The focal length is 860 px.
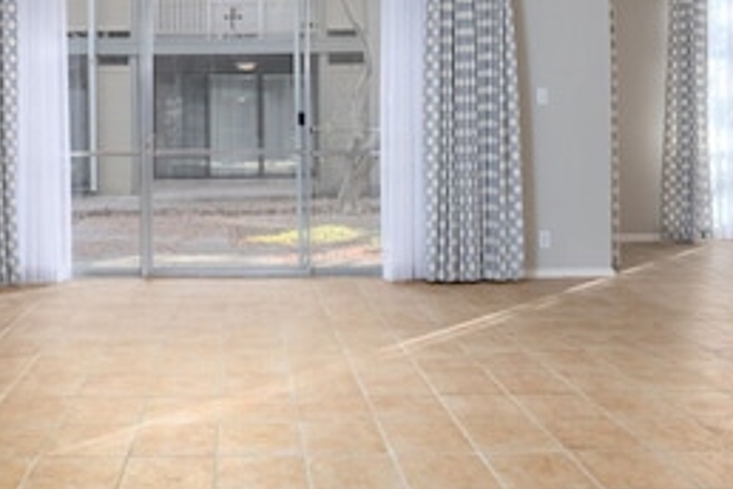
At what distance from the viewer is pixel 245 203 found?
6998 mm

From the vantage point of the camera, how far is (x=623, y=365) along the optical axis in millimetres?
4165

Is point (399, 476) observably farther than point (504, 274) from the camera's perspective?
No

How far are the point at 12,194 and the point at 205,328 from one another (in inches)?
72.6

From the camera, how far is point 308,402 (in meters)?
3.48

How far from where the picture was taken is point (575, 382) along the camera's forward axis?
153 inches

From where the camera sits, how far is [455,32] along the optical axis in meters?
5.74

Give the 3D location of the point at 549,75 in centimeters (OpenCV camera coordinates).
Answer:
(123, -119, 604)

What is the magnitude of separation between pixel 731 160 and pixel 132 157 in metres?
5.29

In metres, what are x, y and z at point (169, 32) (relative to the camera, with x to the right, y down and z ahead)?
(-1.42, -1.52, 5.87)

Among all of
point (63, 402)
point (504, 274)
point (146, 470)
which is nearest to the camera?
point (146, 470)

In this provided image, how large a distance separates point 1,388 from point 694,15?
6.53 metres

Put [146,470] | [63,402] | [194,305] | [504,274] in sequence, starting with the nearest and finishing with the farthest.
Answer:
[146,470], [63,402], [194,305], [504,274]

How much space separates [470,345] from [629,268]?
2.59 meters

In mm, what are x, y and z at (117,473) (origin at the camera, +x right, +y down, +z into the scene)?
(-793, 709, 2738)

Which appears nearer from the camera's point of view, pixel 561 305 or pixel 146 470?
pixel 146 470

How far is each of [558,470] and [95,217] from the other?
4.24m

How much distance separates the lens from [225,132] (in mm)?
6248

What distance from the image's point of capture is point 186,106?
603cm

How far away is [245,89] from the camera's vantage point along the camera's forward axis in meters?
6.13

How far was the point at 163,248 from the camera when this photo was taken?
23.8 ft

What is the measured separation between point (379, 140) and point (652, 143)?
3.05 m

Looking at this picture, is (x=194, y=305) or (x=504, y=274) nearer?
(x=194, y=305)
